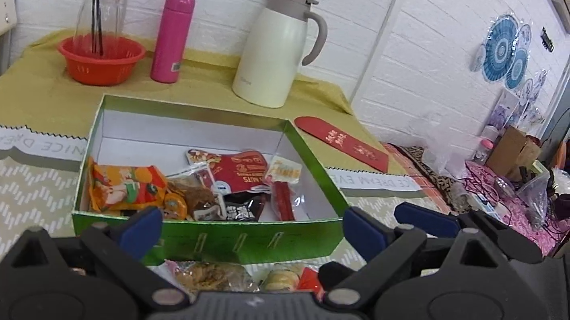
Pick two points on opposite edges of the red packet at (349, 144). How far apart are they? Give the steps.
True size: about 23.0 cm
Edges: (298, 117), (388, 165)
Size in pixels = sqrt((388 - 298)^2 + (165 - 117)^2) = 102 px
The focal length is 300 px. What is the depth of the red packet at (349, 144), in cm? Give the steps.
Depth = focal length * true size / size in pixels = 300 * 23.0 / 102 = 67.6 cm
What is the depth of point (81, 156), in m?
0.34
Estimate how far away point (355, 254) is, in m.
0.35
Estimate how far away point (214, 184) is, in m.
0.35
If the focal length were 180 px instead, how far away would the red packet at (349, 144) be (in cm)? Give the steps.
Depth = focal length * true size / size in pixels = 180 * 23.0 / 102 = 40.6 cm
